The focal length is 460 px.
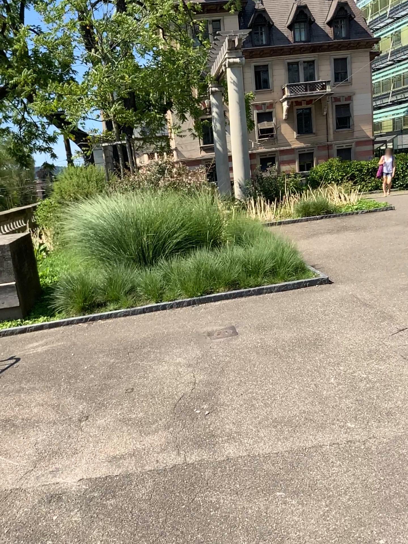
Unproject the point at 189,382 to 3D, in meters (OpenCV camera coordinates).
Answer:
(-0.11, 0.81, 3.33)

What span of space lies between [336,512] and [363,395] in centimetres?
99

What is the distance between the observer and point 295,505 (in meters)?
2.02

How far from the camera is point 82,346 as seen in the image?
4383 mm

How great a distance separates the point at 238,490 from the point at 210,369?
1.37m

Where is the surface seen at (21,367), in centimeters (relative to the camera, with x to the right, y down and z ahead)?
(-161, 85, 403)

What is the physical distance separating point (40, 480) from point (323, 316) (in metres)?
2.80

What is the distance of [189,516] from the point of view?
2.04 meters

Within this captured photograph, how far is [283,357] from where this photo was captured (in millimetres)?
3537

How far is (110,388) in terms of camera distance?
341 centimetres

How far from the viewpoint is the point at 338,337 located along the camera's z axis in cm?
375

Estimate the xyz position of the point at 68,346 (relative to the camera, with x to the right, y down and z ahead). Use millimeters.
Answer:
(-1313, 722, 4421)

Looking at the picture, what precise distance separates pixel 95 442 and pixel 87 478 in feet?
1.08

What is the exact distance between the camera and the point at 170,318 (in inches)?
196

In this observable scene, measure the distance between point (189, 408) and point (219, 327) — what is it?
1.52 metres

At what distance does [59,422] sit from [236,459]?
4.20 feet

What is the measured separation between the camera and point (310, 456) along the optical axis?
2320 millimetres

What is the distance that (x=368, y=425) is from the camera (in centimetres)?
250
